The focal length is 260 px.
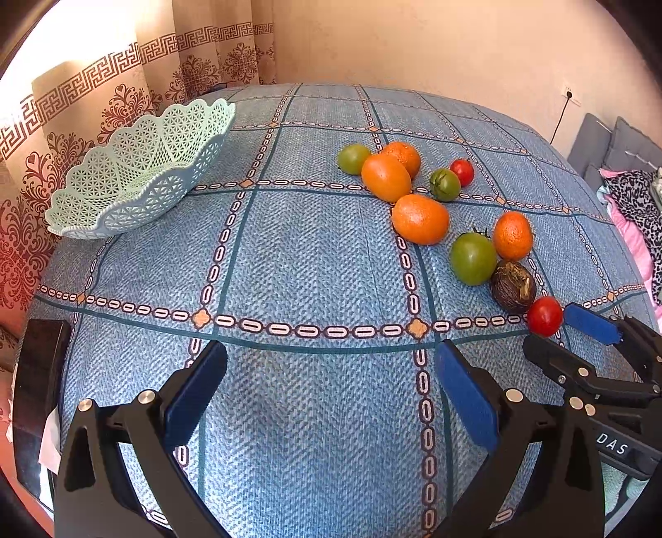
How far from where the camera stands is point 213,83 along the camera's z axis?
47.1 centimetres

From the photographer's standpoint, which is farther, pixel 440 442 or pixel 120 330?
pixel 120 330

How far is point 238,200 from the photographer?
0.647ft

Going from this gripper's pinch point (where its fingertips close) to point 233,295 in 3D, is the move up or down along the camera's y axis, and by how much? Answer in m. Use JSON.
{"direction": "up", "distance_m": 0.020}

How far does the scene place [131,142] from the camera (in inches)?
8.61

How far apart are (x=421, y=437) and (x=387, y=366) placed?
46 millimetres

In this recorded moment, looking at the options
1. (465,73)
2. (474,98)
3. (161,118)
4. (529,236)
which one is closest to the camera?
(529,236)

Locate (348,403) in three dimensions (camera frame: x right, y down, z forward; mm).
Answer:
(10, 67, 118)

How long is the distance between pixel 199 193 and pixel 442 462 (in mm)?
272

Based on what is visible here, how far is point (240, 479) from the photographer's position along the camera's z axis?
89 millimetres

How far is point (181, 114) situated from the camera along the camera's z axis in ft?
0.752

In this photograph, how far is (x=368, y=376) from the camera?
0.414 ft

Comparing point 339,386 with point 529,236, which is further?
point 529,236

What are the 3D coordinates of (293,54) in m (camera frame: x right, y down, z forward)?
(-0.150, -0.947, 0.801)

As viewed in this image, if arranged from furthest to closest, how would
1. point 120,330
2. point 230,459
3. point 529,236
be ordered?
point 529,236 > point 120,330 > point 230,459

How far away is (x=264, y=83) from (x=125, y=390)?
1.186 meters

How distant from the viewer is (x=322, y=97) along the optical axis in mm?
352

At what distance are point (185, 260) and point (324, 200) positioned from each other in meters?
0.117

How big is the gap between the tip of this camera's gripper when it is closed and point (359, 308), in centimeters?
3.0

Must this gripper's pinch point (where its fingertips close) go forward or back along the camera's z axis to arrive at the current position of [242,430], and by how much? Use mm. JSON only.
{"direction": "back", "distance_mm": 26}

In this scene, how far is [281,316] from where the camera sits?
0.472ft

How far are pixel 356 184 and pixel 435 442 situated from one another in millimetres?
205

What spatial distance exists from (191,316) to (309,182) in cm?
14.5

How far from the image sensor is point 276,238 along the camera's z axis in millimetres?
175

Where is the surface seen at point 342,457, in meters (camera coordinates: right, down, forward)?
(0.007, 0.092, 0.101)

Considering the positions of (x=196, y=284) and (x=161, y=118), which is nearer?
(x=196, y=284)

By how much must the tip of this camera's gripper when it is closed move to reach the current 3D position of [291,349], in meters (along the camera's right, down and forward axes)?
(-0.020, 0.007, 0.002)
